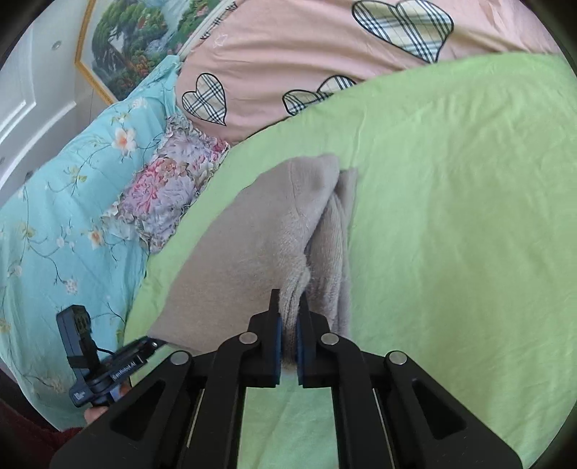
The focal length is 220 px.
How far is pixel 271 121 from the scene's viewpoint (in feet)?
1.888

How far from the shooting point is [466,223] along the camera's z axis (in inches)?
6.38

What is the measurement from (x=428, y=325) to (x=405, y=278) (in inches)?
2.00

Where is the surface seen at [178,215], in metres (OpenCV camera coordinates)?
(-0.341, -0.072, 0.649)

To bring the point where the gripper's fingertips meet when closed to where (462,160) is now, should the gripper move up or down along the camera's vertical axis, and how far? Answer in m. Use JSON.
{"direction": "up", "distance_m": 0.133}

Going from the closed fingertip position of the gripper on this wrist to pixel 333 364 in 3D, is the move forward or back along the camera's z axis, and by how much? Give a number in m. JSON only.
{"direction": "back", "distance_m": 0.063}

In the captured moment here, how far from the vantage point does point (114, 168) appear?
0.523 metres

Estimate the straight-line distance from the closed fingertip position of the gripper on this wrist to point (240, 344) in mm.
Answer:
60

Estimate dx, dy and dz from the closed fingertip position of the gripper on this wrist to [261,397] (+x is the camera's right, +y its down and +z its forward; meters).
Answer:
(-0.024, 0.115, 0.041)

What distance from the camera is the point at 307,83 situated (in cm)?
44.6

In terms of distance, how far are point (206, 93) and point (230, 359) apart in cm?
73.4

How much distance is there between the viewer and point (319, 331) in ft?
0.273

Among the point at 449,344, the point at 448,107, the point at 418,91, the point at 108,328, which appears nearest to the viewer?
the point at 449,344

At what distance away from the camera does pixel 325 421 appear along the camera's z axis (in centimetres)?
12.9

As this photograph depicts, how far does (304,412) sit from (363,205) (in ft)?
0.765

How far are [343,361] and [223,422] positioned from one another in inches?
1.69

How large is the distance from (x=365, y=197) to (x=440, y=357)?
203 millimetres

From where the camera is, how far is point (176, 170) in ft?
2.059

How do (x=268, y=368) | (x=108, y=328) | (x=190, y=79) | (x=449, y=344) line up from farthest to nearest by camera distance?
(x=190, y=79) → (x=108, y=328) → (x=449, y=344) → (x=268, y=368)

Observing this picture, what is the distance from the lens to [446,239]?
0.557 feet

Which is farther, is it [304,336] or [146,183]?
[146,183]

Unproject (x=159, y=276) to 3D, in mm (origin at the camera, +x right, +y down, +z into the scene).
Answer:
(-315, 96, 485)

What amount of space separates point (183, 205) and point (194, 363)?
2.202 ft

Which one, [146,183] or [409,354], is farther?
[146,183]

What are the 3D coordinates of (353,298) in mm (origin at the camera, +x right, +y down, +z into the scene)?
(62, 55, 190)

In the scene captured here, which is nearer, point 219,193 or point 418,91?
point 418,91

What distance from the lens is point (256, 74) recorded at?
1.508 feet
